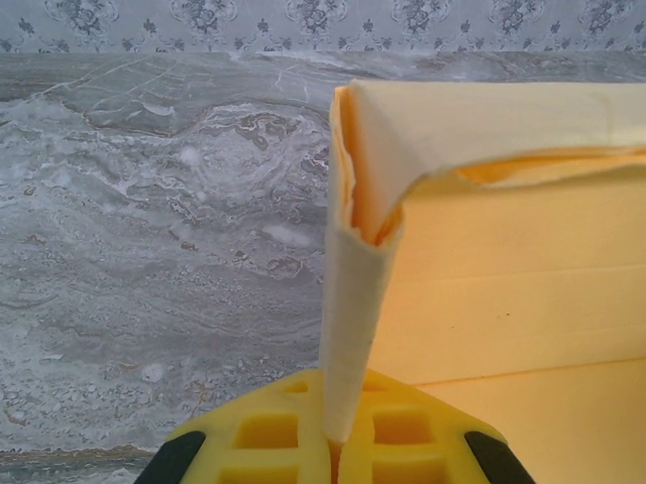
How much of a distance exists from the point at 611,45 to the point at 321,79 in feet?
1.291

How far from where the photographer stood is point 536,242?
0.310ft

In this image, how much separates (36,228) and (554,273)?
294 mm

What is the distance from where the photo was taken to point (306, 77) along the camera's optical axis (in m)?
0.393

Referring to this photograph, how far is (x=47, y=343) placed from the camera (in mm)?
210

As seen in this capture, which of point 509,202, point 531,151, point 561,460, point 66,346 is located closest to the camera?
point 531,151

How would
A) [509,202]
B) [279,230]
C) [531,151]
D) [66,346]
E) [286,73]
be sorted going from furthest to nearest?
[286,73] → [279,230] → [66,346] → [509,202] → [531,151]

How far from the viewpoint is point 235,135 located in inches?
12.93

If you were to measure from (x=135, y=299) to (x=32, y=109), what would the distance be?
22.6cm

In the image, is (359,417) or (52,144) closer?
(359,417)

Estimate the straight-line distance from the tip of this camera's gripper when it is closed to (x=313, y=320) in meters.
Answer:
0.138

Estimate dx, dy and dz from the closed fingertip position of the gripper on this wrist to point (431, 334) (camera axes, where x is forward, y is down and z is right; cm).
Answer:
(1.8, -0.9, 2.8)

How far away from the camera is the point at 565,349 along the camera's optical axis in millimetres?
122

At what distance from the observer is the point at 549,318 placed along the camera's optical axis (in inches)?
4.41

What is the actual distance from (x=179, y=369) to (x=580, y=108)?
207mm

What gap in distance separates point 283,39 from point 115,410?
39.6cm

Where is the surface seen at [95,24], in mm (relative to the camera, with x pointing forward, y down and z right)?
(394, -220, -234)

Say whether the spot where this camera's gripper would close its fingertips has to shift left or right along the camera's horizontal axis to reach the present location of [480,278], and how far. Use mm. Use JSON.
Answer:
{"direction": "right", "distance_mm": 38}

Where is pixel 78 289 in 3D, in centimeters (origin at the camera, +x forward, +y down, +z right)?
(23.1, 2.8, -14.7)

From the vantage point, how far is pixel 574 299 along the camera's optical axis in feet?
0.355

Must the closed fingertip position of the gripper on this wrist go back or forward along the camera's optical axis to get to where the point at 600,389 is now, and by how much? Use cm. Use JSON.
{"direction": "forward", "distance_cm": 4.0}

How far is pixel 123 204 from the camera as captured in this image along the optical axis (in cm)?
27.4

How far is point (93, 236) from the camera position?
256mm

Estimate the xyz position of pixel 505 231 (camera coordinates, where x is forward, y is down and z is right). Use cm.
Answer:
(9.2, -0.3, 4.1)

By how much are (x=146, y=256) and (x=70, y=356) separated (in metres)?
0.070

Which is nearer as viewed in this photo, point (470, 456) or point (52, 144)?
point (470, 456)
